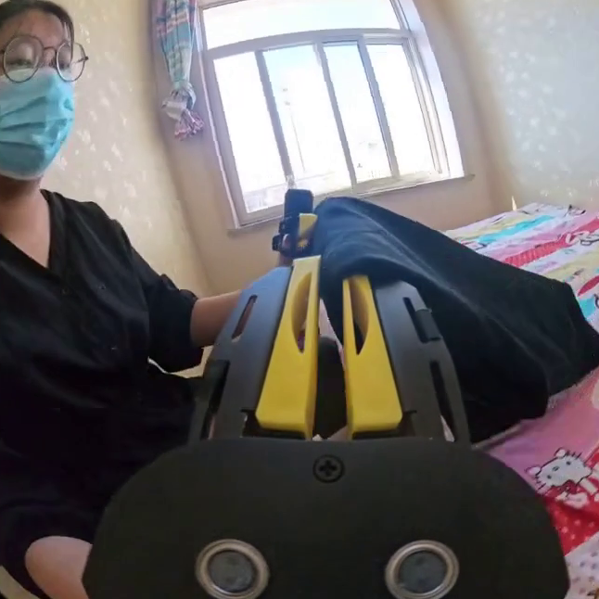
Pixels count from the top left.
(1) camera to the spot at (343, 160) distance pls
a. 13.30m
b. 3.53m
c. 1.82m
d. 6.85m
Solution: c.
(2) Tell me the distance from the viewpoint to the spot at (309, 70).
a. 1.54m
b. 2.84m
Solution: a.
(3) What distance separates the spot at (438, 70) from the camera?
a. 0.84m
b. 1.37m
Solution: b.
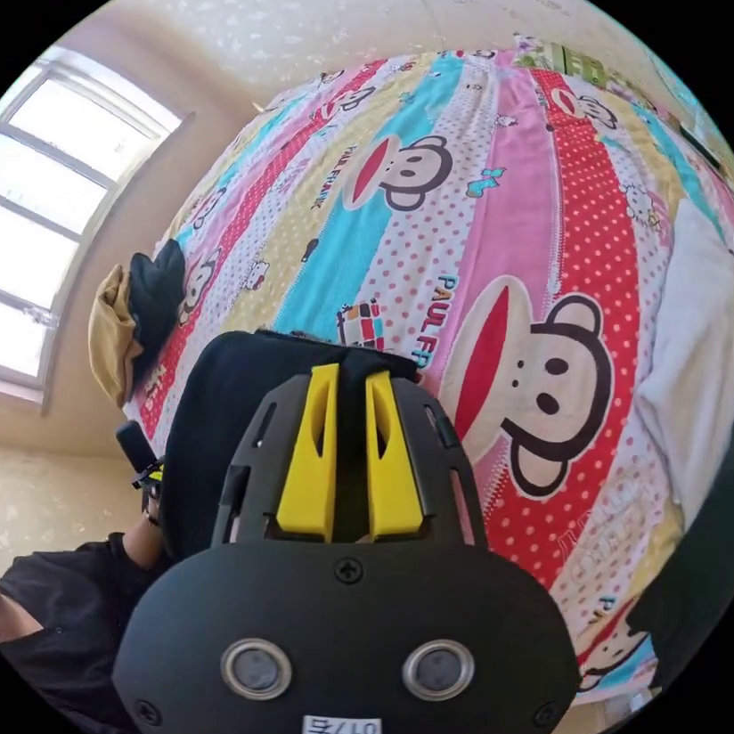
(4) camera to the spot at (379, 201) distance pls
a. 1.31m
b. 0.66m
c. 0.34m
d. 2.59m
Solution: c.
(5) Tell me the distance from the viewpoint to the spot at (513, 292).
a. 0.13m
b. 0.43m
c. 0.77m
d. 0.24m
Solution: d.
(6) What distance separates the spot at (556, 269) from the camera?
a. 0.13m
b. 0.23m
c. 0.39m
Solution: b.
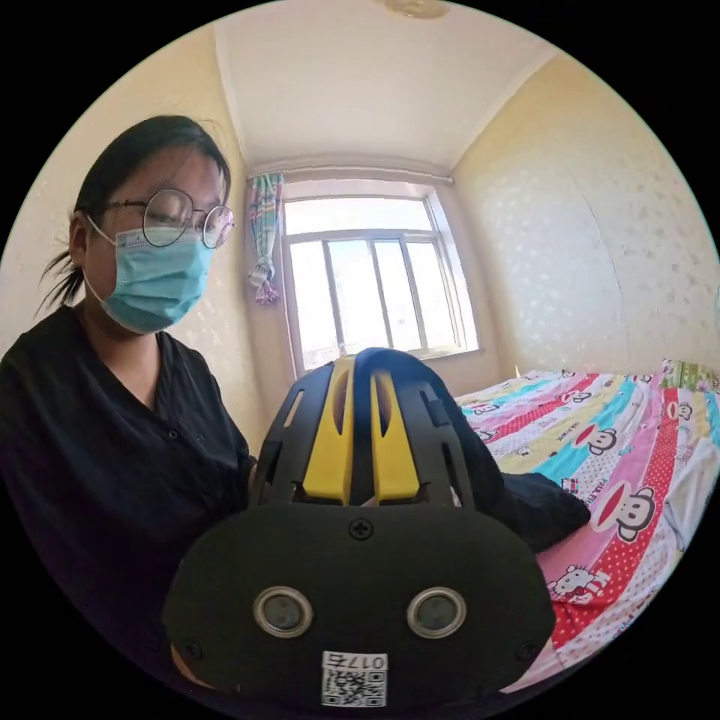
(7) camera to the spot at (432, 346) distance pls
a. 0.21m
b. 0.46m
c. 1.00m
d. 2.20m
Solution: d.
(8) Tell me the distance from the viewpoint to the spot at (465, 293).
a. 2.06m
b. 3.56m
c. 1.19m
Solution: a.
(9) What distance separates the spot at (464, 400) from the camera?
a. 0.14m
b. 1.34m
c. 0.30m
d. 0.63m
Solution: b.
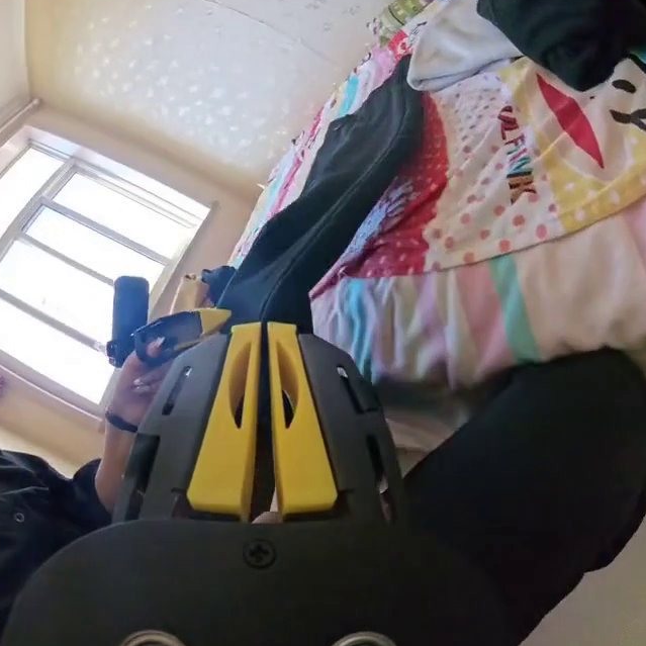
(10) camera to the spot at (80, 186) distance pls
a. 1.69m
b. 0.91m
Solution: a.
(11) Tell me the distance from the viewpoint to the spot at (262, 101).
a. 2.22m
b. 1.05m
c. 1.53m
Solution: c.
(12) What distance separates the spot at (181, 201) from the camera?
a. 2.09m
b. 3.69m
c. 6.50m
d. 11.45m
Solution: a.
